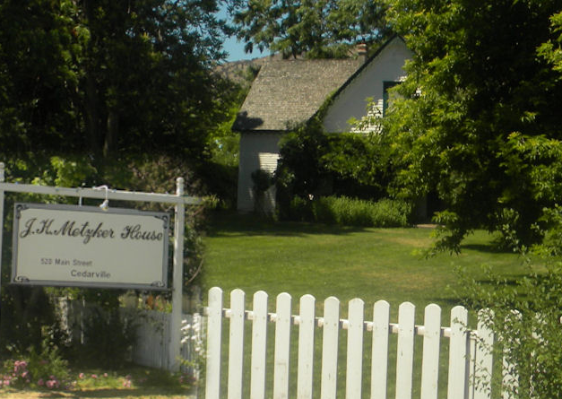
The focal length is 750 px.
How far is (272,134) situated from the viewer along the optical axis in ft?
96.8

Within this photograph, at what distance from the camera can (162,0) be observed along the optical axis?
17577 millimetres

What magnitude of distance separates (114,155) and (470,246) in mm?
9531

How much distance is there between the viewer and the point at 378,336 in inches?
207

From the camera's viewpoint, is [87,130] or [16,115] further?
[87,130]

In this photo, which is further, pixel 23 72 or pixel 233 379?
pixel 23 72

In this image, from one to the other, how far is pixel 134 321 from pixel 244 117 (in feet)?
76.6

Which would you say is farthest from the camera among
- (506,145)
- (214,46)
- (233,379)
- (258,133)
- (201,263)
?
(258,133)

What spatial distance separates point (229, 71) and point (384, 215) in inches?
269

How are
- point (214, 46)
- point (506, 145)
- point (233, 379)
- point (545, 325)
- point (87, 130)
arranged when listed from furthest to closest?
point (214, 46) → point (87, 130) → point (506, 145) → point (233, 379) → point (545, 325)

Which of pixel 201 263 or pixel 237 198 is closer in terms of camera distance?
pixel 201 263

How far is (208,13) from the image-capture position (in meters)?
19.3

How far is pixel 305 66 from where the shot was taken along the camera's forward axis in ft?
104

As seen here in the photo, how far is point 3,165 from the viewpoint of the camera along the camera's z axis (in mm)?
6225

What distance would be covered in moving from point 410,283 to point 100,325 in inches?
298

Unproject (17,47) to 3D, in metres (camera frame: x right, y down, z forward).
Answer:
(-3.74, -2.17, 10.70)

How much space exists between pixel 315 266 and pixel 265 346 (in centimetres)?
950

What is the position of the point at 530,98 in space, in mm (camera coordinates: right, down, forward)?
(3420, -1390, 10224)

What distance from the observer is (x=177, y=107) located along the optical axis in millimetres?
18742

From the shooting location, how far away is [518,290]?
1275 centimetres

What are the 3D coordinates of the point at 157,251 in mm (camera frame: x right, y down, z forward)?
(-1079, 453, 6572)

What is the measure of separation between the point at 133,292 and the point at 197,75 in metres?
12.4

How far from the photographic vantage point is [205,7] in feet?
62.6
